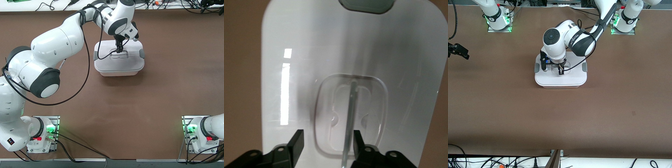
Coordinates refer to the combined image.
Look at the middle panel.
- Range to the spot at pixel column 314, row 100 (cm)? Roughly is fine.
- 19cm
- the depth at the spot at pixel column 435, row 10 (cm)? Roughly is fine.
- 17cm
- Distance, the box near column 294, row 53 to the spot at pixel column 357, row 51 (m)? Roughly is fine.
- 0.08m
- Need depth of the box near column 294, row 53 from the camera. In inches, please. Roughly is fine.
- 7in
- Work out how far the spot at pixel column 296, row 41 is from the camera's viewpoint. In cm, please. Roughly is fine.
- 17cm
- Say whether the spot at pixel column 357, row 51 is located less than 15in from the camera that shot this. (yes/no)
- yes
